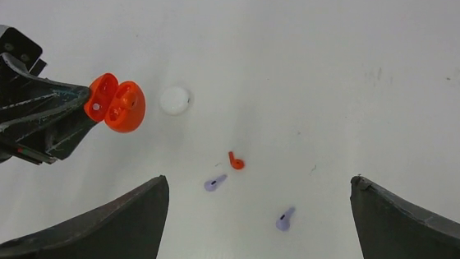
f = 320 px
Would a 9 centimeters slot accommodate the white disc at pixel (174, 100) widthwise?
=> yes
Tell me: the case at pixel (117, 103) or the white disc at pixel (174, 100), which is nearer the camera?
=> the case
